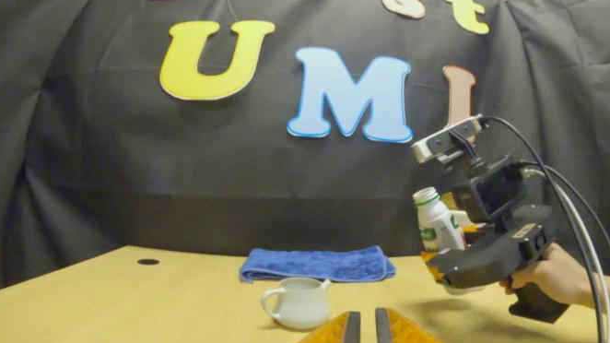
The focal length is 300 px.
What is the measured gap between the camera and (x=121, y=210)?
30.50 inches

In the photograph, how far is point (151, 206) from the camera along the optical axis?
784 millimetres

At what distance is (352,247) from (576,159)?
83.0 cm

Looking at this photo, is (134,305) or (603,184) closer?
(134,305)

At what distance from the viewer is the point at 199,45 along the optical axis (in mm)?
840

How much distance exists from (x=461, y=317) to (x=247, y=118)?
0.76 metres

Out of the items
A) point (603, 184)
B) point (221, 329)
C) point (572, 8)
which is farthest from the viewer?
point (572, 8)

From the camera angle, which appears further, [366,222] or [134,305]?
[366,222]

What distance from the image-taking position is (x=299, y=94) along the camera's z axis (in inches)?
33.53

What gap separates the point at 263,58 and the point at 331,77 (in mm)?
224

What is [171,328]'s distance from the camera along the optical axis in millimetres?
337

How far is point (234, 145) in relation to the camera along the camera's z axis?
2.676 ft

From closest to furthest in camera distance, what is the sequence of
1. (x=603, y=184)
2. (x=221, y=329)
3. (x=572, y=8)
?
(x=221, y=329) < (x=603, y=184) < (x=572, y=8)

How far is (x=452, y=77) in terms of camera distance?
0.91 m

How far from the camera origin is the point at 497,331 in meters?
0.31

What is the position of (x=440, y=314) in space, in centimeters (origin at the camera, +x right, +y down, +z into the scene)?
(21.5, 27.2, 39.5)

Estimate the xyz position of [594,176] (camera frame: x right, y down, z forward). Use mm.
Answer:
(898, 1, 589)

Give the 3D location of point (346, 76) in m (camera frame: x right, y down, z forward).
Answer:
(0.118, -0.341, 0.873)

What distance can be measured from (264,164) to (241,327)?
1.726ft

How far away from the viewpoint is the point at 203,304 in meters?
0.44

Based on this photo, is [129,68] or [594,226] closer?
[594,226]

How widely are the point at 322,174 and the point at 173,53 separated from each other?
664 mm

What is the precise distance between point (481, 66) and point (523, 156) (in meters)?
0.44
